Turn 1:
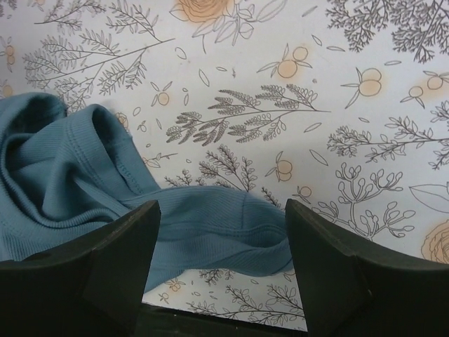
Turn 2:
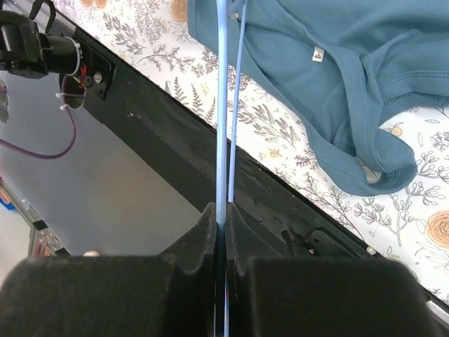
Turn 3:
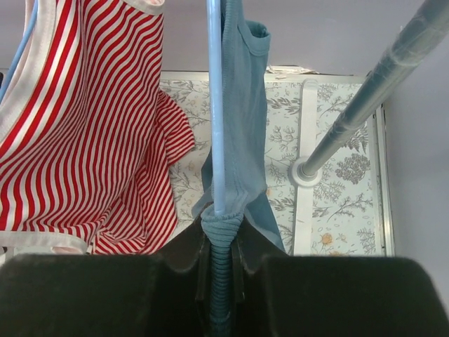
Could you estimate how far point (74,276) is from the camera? 3.3 cm.
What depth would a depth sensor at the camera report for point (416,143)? 46.7 cm.
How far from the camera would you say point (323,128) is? 53.7 cm.
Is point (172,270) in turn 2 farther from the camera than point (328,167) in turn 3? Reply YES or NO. NO.
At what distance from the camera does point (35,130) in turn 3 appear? 22.2 cm.
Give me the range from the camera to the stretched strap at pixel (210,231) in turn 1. 17.8 cm.
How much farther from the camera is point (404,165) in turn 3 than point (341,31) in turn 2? 22.5 cm.
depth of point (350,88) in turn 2 25.7 cm.
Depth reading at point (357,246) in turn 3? 48.8 cm.
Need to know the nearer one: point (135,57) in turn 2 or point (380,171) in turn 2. Point (380,171) in turn 2.
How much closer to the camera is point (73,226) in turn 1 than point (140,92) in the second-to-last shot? 24.8 cm.
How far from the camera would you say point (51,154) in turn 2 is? 63.1 cm.
